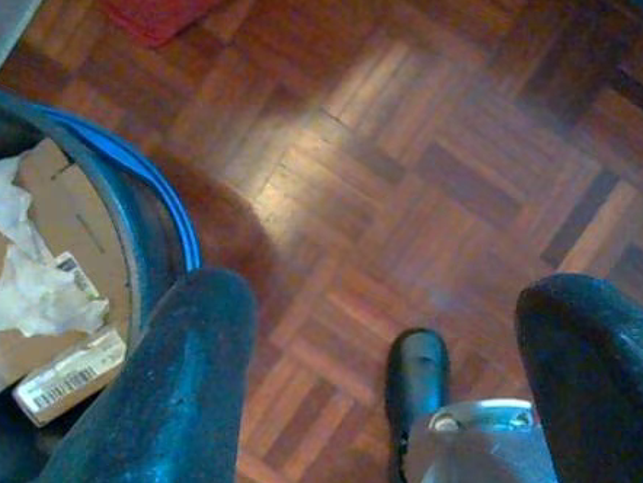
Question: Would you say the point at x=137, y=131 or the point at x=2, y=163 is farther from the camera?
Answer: The point at x=137, y=131

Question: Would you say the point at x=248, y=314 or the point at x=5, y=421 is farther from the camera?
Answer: The point at x=5, y=421

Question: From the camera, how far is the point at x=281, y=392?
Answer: 0.676 meters

